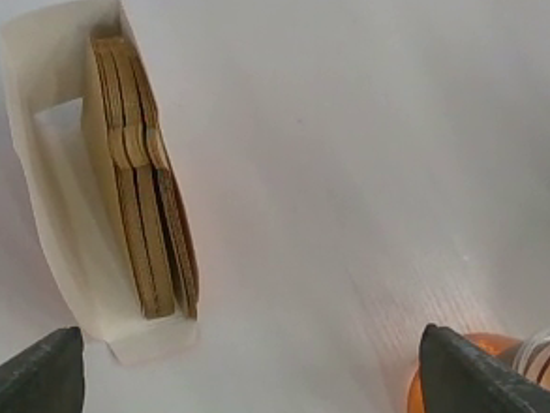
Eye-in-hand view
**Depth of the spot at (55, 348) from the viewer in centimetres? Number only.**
12.9

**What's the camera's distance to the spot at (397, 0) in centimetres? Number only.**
48.4

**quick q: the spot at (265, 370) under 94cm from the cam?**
yes

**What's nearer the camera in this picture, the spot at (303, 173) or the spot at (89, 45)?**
spot at (89, 45)

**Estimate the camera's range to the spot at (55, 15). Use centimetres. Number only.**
31.9

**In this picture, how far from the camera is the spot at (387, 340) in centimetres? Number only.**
42.6

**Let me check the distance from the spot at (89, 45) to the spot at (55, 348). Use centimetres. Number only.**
23.1

